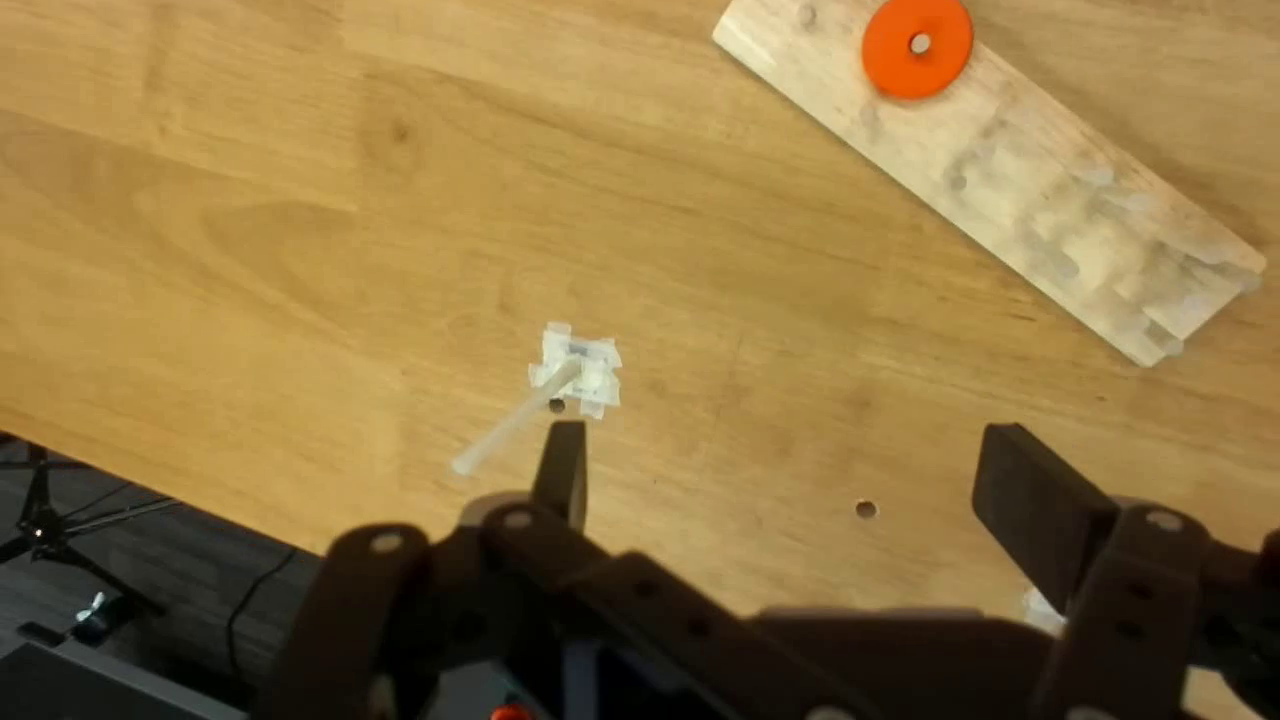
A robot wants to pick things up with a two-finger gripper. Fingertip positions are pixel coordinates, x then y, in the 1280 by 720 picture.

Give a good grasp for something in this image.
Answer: [[479, 403], [532, 448]]

